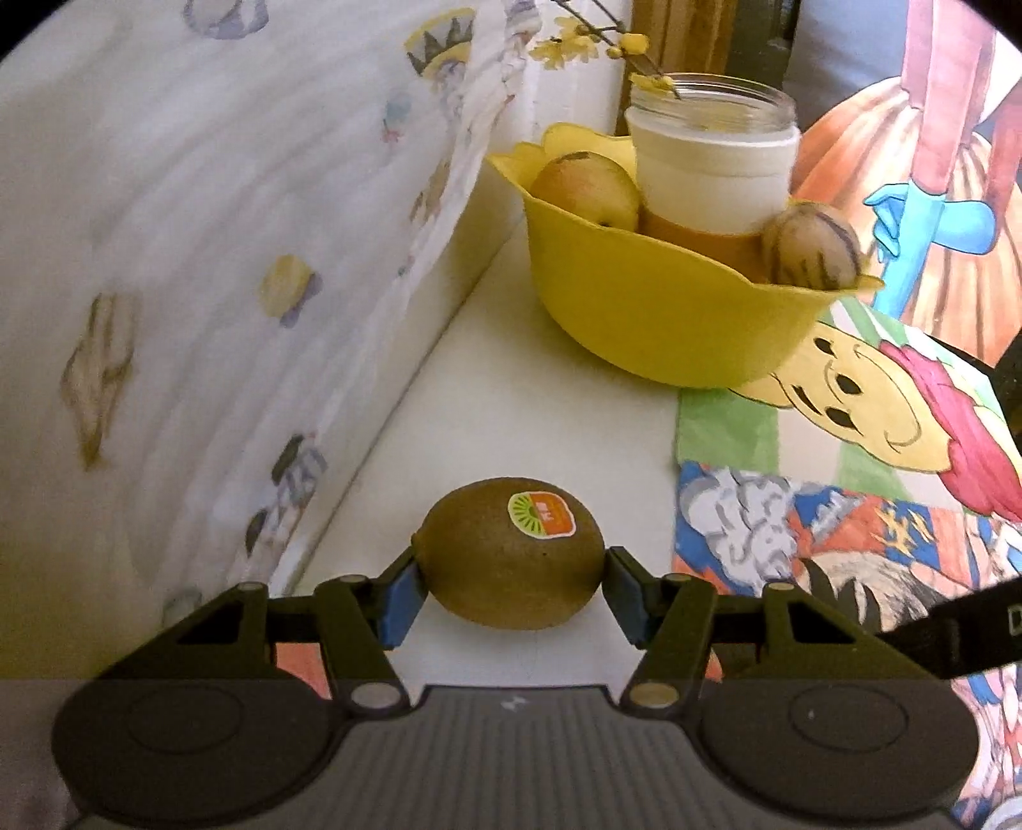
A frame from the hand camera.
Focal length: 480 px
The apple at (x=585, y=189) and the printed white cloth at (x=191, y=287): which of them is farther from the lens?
the apple
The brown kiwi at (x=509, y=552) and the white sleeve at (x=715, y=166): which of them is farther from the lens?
the white sleeve
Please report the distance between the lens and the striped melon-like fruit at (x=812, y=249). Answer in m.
approx. 0.155 m
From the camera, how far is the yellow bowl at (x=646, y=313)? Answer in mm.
approx. 195 mm
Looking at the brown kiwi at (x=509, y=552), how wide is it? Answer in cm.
approx. 5.6 cm
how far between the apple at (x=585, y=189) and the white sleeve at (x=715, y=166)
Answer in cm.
approx. 6.1 cm
